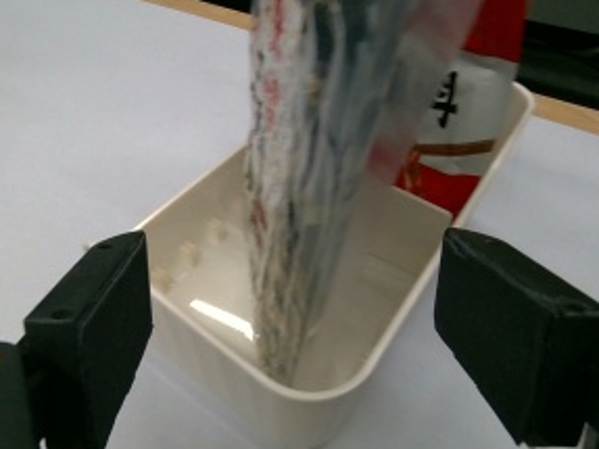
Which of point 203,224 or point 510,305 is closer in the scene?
point 510,305

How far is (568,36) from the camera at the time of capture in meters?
1.88

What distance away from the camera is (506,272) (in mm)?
81

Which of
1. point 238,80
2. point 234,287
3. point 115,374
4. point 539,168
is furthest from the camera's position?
point 238,80

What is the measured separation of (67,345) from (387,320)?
22.0 cm

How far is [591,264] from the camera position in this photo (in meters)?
0.31

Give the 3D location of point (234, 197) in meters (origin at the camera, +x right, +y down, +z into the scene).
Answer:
(-0.043, -0.018, 0.299)

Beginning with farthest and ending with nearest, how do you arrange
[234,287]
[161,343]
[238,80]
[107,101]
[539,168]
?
1. [238,80]
2. [107,101]
3. [539,168]
4. [234,287]
5. [161,343]

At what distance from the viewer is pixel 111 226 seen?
30.9cm

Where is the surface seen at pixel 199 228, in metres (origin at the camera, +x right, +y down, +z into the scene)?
(-0.063, 0.003, 0.279)

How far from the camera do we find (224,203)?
11.51 inches

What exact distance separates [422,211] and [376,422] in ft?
0.37

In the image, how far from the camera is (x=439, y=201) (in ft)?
0.81

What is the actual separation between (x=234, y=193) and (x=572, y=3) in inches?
64.55

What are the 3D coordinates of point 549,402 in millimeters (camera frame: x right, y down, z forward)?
(38, 27, 73)

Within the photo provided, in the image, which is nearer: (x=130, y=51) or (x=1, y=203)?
(x=1, y=203)

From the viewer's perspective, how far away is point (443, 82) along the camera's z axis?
0.716 feet

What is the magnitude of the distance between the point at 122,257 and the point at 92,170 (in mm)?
301

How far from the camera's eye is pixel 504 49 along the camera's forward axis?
0.19 meters

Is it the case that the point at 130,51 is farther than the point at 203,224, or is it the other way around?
the point at 130,51

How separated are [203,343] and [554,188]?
298mm

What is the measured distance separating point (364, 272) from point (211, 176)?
0.364 feet

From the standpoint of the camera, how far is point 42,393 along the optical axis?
0.204 feet
